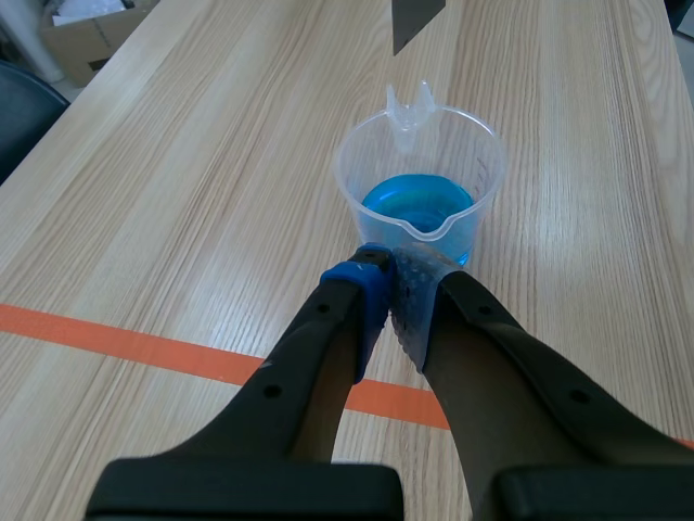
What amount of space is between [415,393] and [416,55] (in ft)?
1.138

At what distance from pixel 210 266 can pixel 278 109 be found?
0.605ft

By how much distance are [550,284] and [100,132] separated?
0.437 meters

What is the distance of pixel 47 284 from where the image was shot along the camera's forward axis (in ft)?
1.076

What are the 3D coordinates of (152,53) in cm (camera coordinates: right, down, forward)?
(-23.5, -25.4, 50.1)

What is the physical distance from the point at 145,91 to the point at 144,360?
0.319 meters

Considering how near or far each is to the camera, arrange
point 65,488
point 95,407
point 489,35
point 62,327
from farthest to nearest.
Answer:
point 489,35 > point 62,327 > point 95,407 > point 65,488

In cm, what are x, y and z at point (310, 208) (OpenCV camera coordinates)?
(-3.2, -4.7, 34.0)

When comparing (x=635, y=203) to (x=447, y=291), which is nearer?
(x=447, y=291)

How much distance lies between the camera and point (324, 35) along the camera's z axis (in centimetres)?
47.9

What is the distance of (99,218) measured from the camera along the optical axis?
0.361m

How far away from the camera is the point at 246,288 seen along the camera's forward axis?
30.6cm

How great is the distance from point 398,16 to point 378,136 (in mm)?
68

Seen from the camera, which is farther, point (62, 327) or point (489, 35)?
point (489, 35)

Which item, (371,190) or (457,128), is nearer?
(457,128)

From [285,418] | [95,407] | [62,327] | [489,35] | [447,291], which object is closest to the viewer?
[285,418]

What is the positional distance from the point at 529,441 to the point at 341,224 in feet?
0.895

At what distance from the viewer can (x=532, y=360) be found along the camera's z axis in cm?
6.7

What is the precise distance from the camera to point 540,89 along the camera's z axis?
0.386 meters

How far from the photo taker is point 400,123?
0.266 m

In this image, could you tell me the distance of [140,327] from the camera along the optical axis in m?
0.298

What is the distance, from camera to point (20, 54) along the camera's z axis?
1945 mm

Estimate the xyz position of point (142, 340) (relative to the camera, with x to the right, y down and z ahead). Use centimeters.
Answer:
(-14.3, 5.0, 29.1)
